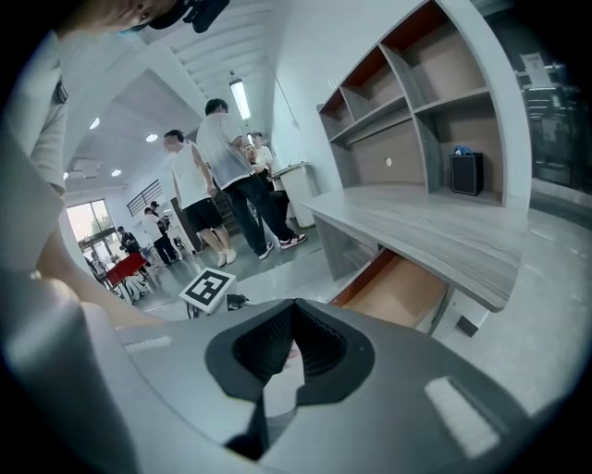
Which one is less deep in the scene, the point at x=241, y=221 or the drawer?

drawer

Would the point at x=382, y=252 be more than 20 cm from the camera in this shot? Reply YES or NO.

YES

